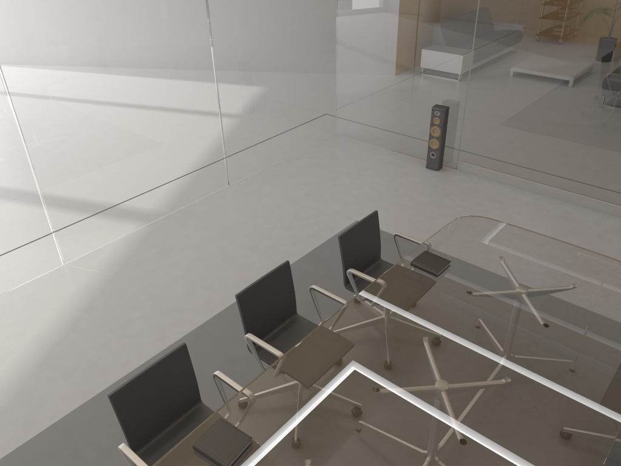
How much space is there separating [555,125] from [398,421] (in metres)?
3.85

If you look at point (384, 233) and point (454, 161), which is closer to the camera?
point (384, 233)

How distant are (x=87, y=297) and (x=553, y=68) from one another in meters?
4.47

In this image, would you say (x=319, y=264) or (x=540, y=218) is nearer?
(x=319, y=264)

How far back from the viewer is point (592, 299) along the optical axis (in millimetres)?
2926

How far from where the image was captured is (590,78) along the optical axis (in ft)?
15.4

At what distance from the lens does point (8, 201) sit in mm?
4059

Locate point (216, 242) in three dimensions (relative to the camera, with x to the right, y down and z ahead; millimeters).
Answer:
(-849, 85, 4839)

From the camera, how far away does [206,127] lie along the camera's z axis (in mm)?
5280

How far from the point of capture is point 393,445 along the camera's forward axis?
2181mm

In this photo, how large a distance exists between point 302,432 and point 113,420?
1511 millimetres

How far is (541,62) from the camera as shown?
4.91 metres

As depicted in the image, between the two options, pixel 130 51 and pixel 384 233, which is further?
pixel 384 233

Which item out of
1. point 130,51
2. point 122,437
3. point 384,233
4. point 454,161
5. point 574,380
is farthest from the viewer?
point 454,161

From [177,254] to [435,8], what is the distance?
137 inches

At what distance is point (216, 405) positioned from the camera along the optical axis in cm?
328

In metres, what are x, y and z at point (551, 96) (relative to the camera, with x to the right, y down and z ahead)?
(2.23, -1.26, 4.98)

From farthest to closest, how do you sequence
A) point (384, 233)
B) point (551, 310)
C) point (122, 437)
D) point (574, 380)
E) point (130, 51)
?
point (384, 233) → point (130, 51) → point (122, 437) → point (551, 310) → point (574, 380)

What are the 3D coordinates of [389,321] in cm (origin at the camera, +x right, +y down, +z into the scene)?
(41, 46, 281)

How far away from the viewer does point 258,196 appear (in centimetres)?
557

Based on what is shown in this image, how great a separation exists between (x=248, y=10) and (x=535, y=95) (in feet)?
9.36

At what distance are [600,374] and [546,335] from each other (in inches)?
12.0

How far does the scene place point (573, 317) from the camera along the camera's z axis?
2.81 meters
